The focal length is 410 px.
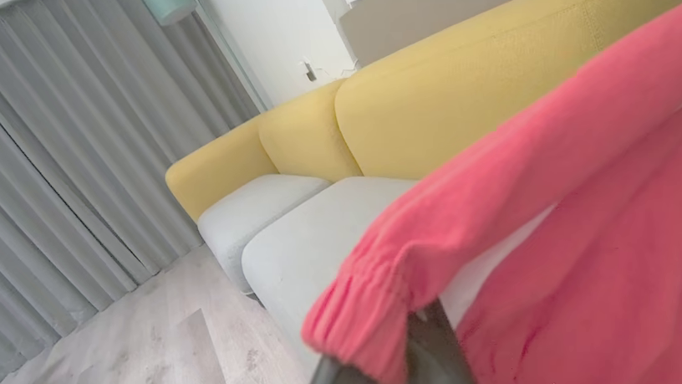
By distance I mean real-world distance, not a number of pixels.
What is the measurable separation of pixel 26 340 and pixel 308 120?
2.79m

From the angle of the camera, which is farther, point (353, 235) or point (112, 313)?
point (112, 313)

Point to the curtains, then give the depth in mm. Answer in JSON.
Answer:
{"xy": [6, 169], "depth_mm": 2979}

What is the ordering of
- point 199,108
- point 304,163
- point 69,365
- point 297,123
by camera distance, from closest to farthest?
point 297,123 → point 304,163 → point 69,365 → point 199,108

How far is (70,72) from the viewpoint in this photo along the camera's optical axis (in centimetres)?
311.7

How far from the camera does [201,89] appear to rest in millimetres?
3461

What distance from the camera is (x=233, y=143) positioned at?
106.52 inches

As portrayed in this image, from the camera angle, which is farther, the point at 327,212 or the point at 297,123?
the point at 297,123

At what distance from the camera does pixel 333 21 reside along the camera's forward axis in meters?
1.84

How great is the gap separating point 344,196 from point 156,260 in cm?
252.5

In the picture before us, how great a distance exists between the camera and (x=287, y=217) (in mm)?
1493

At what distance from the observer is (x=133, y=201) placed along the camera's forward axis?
3295mm

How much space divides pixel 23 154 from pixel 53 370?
1.48 m

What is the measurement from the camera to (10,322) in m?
2.99

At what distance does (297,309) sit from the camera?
892 mm

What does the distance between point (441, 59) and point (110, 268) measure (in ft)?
10.26

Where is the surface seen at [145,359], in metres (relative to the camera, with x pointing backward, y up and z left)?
(-1.968, -0.798, 0.931)

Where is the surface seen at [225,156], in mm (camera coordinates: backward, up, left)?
(-2694, 213, 715)
